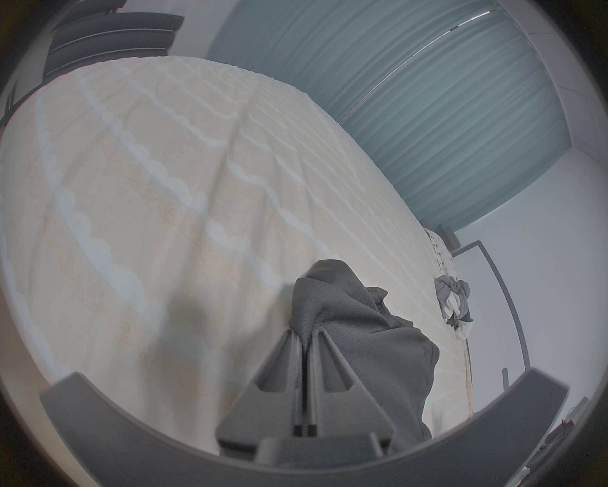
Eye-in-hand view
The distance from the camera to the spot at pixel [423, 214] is 1.523 m.
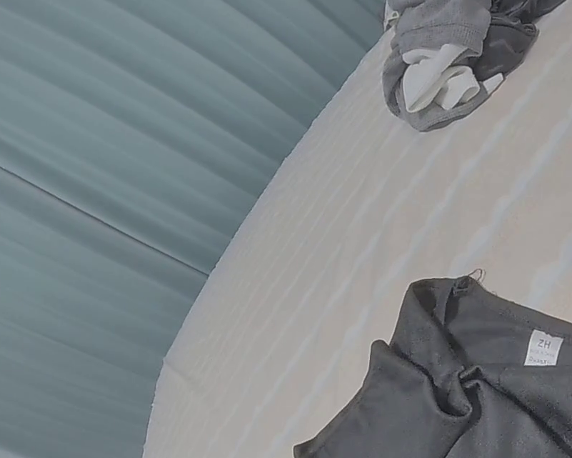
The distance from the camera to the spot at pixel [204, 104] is 1.606 m.
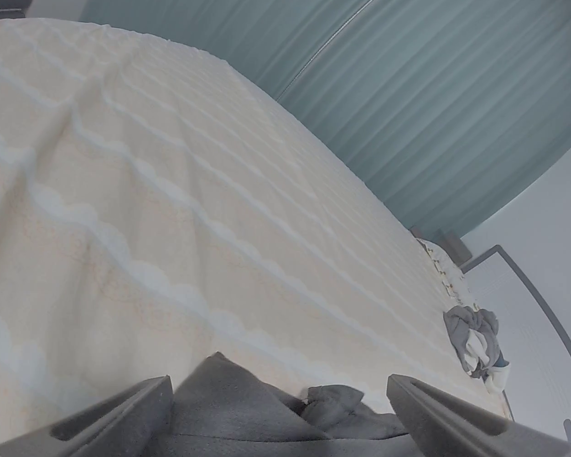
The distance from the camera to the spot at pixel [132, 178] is 0.160 m.
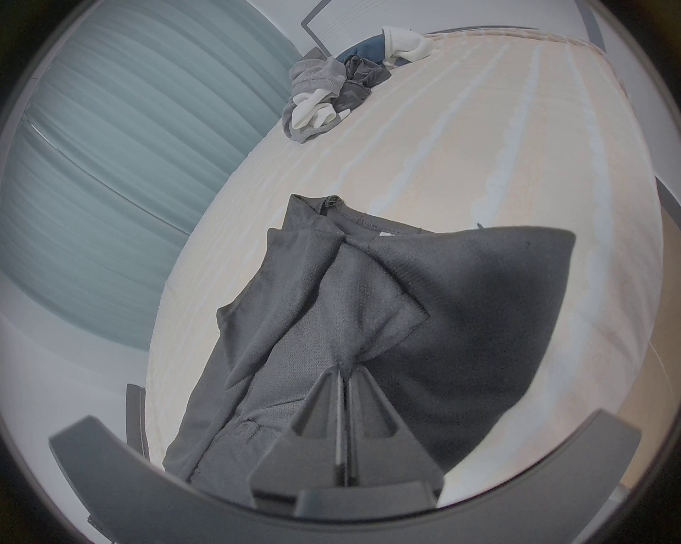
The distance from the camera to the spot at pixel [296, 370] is 0.107 m.
